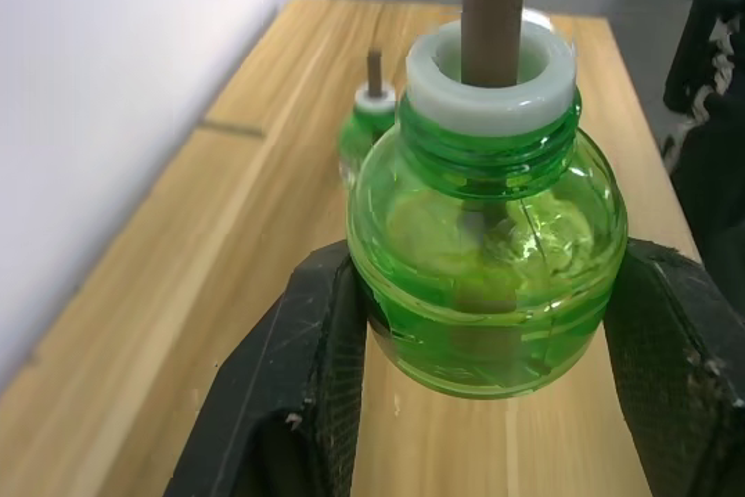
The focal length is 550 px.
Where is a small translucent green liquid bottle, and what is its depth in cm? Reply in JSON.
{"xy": [486, 219], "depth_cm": 7.2}
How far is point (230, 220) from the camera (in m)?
0.274
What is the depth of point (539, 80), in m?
0.065
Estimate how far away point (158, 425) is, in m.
0.193
